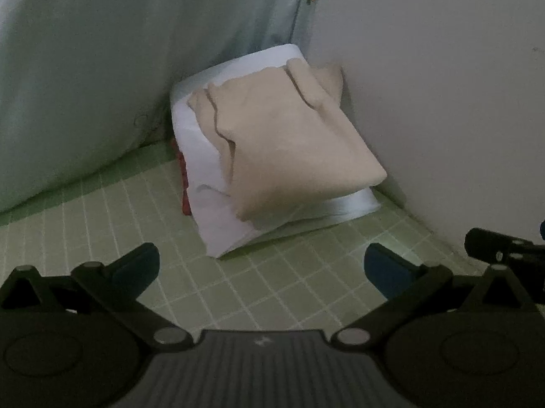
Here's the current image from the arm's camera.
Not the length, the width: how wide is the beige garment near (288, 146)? 191mm.
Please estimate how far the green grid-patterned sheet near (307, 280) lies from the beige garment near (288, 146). 179mm.
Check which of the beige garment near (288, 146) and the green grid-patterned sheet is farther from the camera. The beige garment.
